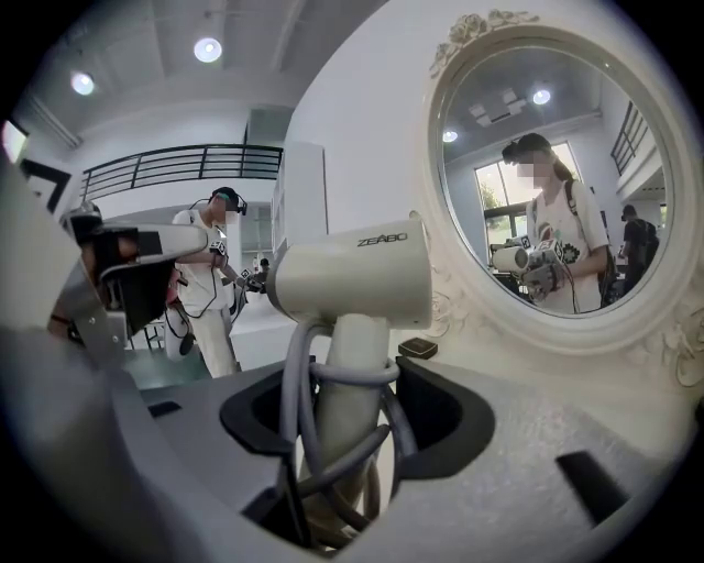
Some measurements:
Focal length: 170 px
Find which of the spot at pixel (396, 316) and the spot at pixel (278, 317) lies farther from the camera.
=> spot at pixel (278, 317)
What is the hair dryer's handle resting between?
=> The gripper's dark-padded jaws
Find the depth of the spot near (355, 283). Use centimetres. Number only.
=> 9.2
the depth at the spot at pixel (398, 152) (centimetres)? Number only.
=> 41.4
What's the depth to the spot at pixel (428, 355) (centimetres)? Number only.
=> 30.2
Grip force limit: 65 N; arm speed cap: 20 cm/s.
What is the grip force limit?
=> 65 N
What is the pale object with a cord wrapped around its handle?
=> It is a hair dryer.
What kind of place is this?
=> It is a bright indoor room with white walls, ceiling lights and a railed upper level.
